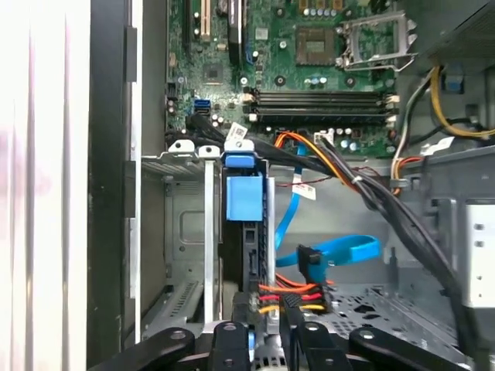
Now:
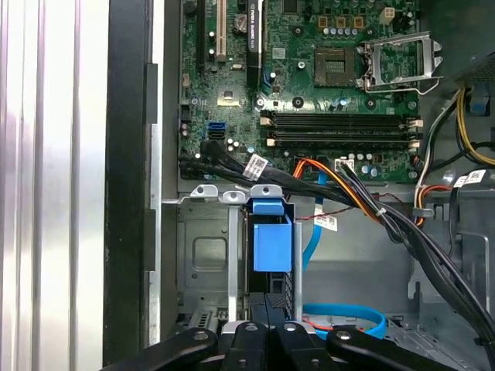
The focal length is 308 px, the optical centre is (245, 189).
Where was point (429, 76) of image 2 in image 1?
[404, 53]
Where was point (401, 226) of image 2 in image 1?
[376, 193]
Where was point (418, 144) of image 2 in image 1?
[394, 119]
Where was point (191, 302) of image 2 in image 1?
[179, 274]
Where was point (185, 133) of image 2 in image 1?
[171, 110]
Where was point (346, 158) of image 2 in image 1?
[326, 132]
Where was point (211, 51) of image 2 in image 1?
[196, 31]
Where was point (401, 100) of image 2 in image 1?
[379, 78]
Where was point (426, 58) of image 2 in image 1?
[401, 36]
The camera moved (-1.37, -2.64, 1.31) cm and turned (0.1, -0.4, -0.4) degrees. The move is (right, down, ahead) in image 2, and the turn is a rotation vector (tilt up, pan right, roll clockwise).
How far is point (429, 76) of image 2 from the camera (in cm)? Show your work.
Match in image 1: (404, 53)
Lens distortion: small
Without the rotation = (404, 53) rotated by (-0.1, 0.4, 0.4) degrees = (408, 54)
Disparity in y = 54 - 76 = -22 px
Pixels from centre = 54 - 189 = -135 px
Depth = (focal length * move down - pixels from centre * move ahead) / disparity = (308 * (-2.64) - (-135) * 1.31) / (-22) = (-813.12 - (-176.85)) / (-22) = -636.27 / (-22) = 28.9 cm
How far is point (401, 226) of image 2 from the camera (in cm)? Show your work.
Match in image 1: (376, 193)
Lens distortion: small
Without the rotation = (376, 193) rotated by (-0.1, 0.4, 0.4) degrees = (379, 194)
Disparity in y = 194 - 226 = -32 px
Pixels from centre = 194 - 189 = 5 px
Depth = (focal length * move down - pixels from centre * move ahead) / disparity = (308 * (-2.64) - 5 * 1.31) / (-32) = (-813.12 - 6.55) / (-32) = -819.67 / (-32) = 25.6 cm
